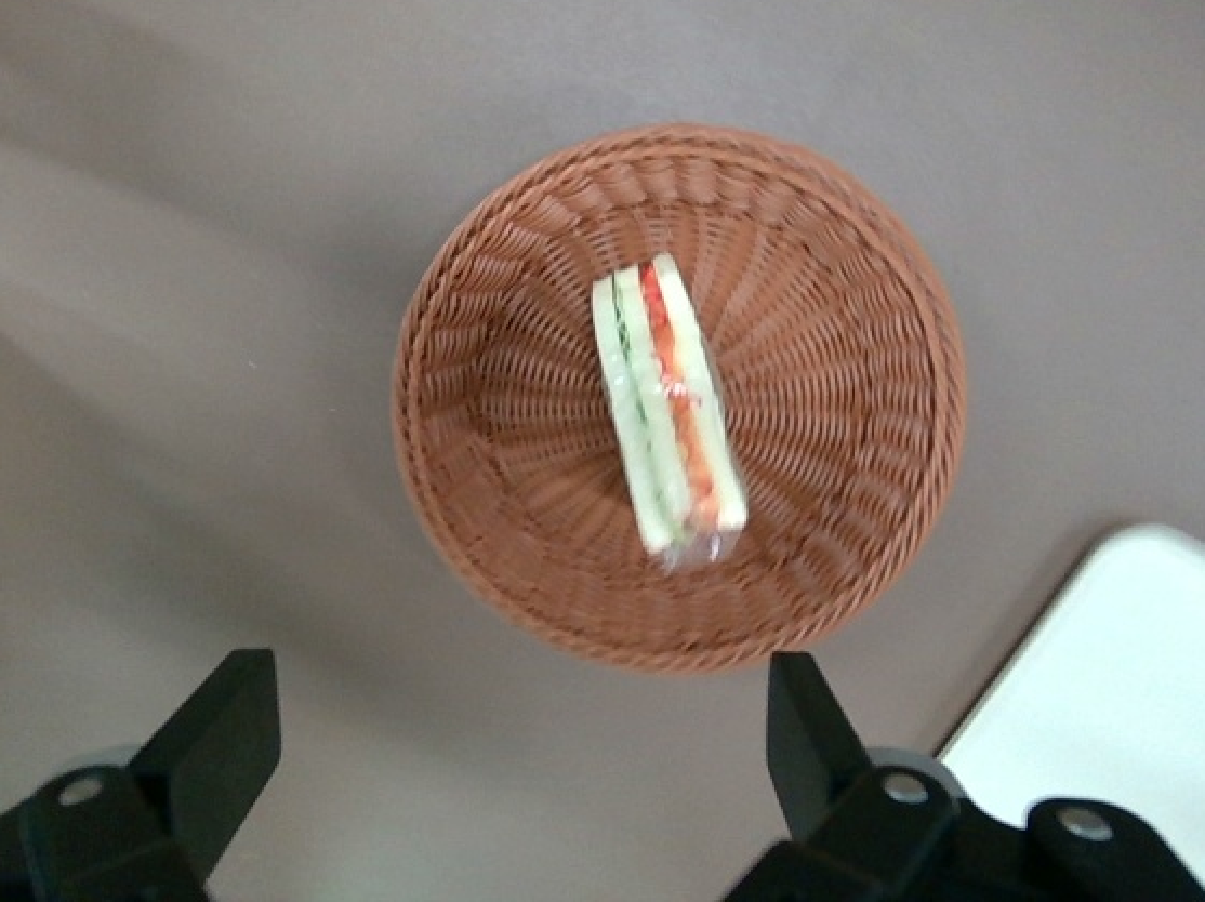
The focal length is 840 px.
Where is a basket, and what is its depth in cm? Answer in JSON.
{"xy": [474, 492], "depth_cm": 47.6}
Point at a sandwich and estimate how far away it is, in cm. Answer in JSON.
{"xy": [667, 405], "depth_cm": 39.3}
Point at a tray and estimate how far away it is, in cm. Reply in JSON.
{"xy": [1171, 719], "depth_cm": 51.9}
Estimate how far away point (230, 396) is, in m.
0.499
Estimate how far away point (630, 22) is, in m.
0.436
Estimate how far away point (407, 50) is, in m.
0.445
